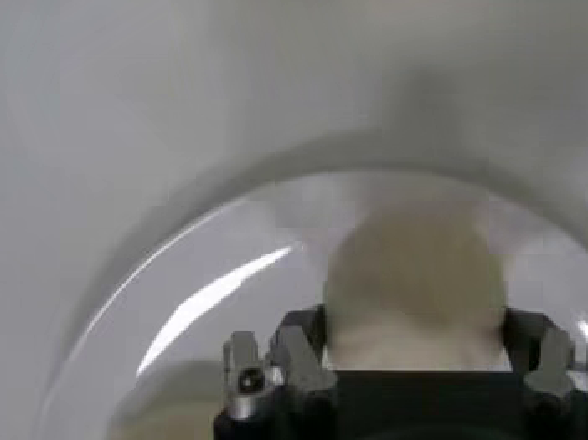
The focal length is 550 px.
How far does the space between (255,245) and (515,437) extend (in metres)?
0.179

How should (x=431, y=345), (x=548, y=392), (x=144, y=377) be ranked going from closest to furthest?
(x=548, y=392) < (x=431, y=345) < (x=144, y=377)

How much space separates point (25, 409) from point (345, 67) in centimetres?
24.8

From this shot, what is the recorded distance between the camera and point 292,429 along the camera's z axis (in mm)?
144

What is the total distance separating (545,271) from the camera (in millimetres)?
270

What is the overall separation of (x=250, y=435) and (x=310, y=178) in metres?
0.158

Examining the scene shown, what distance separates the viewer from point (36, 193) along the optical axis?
12.67 inches

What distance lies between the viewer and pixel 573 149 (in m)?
0.286

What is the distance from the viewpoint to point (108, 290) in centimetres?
31.5

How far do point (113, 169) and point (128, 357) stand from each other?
0.099 metres

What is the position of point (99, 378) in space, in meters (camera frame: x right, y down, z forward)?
(-0.094, 0.078, 0.295)

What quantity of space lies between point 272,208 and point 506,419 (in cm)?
17.1

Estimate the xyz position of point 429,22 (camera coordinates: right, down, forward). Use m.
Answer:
(0.077, -0.112, 0.297)

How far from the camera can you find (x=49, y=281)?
0.319m

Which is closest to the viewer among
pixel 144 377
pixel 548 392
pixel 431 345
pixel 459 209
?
pixel 548 392

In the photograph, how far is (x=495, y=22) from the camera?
29.3cm

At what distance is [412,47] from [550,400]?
217 mm

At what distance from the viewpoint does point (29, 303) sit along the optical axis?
320 mm

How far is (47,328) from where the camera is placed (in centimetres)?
31.8

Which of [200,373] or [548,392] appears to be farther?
[200,373]

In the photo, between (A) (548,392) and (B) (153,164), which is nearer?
(A) (548,392)

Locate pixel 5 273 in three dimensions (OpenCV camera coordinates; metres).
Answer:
(-0.150, 0.028, 0.322)

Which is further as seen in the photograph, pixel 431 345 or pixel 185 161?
pixel 185 161
